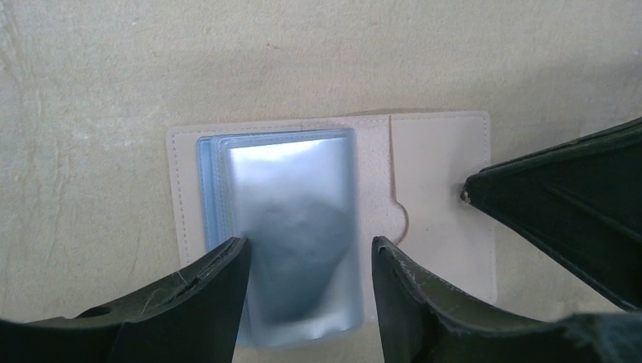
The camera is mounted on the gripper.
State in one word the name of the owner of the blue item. Unknown
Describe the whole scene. A light blue item with a shiny, clear-looking front rests on a pale pink, stitched flat item, which lies on a beige surface. Two dark gripper fingers reach in from the bottom edge, and a dark pointed object extends in from the right.
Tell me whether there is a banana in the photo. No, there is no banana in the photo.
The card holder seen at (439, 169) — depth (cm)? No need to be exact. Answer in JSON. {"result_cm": 18}
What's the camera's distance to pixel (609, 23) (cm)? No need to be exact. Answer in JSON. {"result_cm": 20}
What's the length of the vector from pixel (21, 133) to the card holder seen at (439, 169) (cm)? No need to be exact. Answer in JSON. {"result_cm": 19}
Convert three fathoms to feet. 18 feet
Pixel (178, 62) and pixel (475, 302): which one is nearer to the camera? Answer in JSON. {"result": "pixel (475, 302)"}
